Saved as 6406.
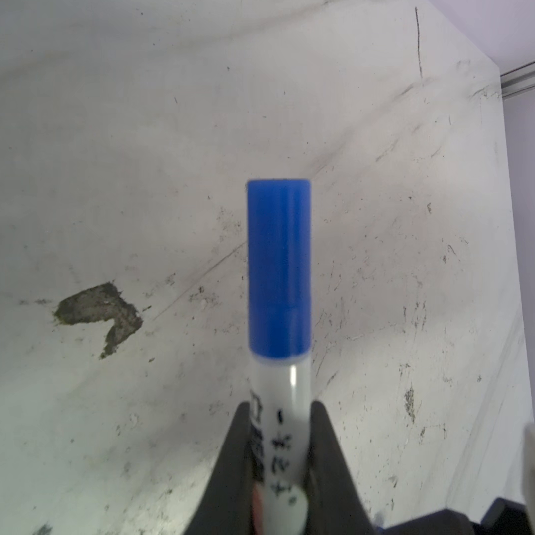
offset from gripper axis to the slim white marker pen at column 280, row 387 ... Right: 0.000 metres / up: 0.030 metres
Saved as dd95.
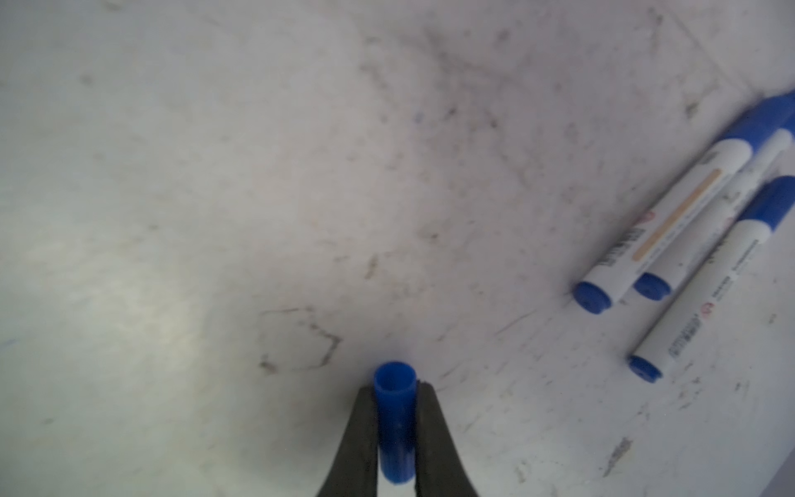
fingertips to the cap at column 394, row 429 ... 0.011 metres
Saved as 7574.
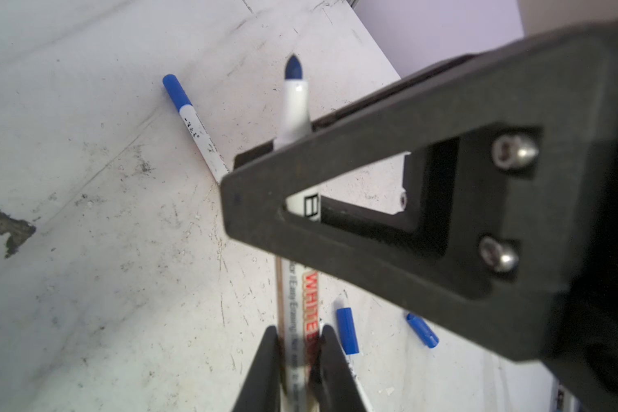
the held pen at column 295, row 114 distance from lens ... 0.071 metres
